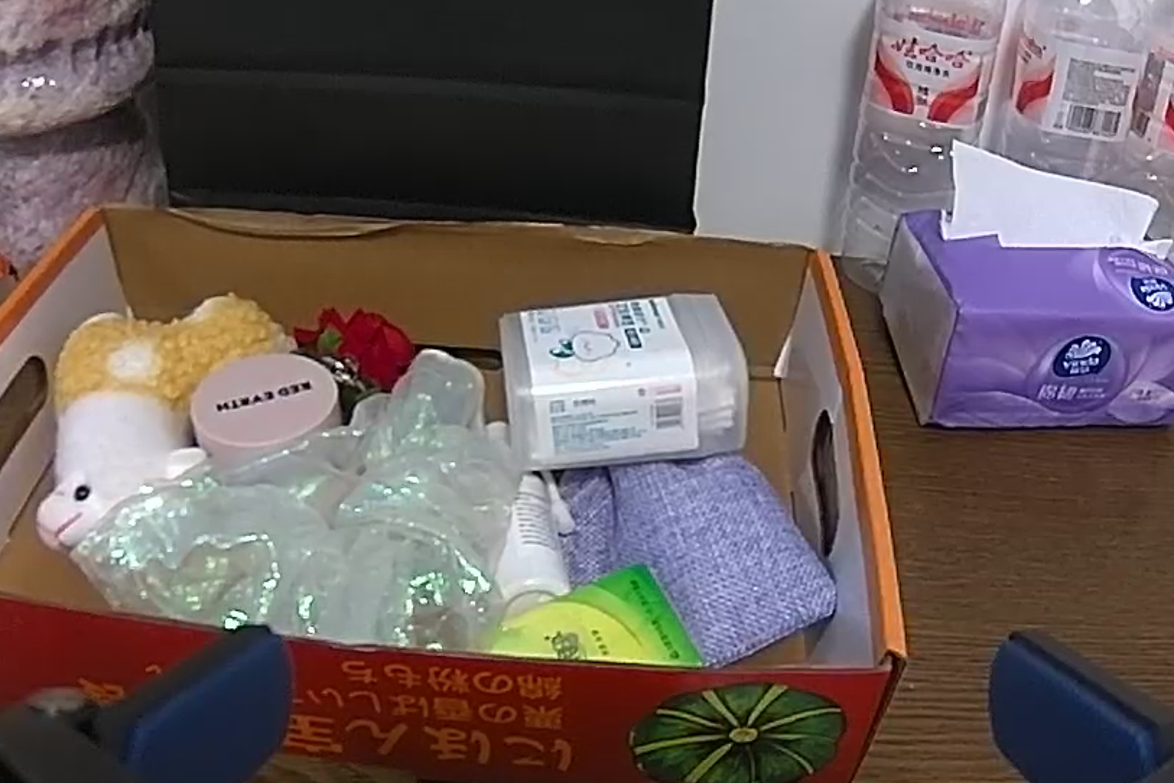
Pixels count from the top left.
Suppose someone mistakenly exchanged the positions of the green packet at (599,624) and the plush alpaca. Would the green packet at (599,624) end up on the left or right of the plush alpaca from this camera's view?
A) left B) right
Answer: A
If the arm slides the plush alpaca to the left in the image, does that move it away from or toward the purple cloth pouch?
A) toward B) away from
Answer: B
Should a rope on the pink round tin at (259,409) be pulled rightwards to centre it in the frame?
A) yes B) no
Answer: A
From this camera angle, which side of the green packet at (599,624) should you avoid searching to find the purple tissue pack at (1049,335): right or left?
A) right B) left
Answer: B
Does dragging the purple tissue pack at (1049,335) rightward take it away from the middle of the image?
A) no B) yes
Answer: B
